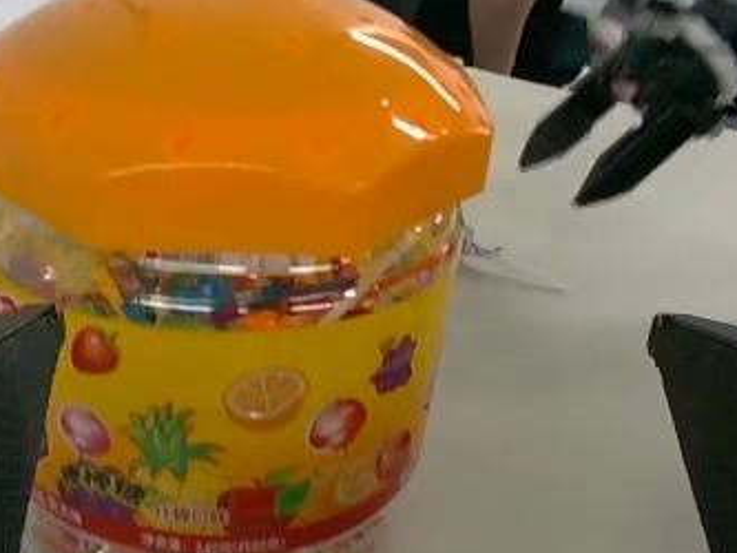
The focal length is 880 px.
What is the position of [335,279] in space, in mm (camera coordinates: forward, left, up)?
(191, 8, -1)

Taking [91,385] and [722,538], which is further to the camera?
[91,385]

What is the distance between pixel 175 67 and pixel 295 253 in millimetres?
47

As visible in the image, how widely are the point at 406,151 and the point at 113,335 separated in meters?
0.075

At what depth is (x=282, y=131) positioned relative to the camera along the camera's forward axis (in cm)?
17.6

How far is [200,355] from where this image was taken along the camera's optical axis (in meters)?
0.190

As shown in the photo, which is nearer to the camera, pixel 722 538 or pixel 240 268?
pixel 722 538

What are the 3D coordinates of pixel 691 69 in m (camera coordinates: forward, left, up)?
(0.411, -0.147, 0.095)

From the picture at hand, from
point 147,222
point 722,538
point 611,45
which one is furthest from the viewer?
point 611,45

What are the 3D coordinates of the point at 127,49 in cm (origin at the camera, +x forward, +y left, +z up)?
(18.7, 5.3, 5.0)

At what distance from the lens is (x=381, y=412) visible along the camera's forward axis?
0.218 m

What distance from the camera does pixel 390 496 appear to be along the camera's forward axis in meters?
0.241

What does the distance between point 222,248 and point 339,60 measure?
50 millimetres

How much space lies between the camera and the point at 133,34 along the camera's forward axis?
0.191m

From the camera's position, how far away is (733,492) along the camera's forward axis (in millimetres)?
87

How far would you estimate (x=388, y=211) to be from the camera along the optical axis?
0.609 ft

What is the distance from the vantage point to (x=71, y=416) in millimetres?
207

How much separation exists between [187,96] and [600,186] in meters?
0.310

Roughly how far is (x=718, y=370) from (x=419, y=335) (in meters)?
0.125

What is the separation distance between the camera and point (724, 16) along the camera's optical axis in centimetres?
43.2

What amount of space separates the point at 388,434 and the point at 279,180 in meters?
0.082

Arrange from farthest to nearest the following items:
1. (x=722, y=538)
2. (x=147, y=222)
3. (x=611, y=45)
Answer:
(x=611, y=45) → (x=147, y=222) → (x=722, y=538)
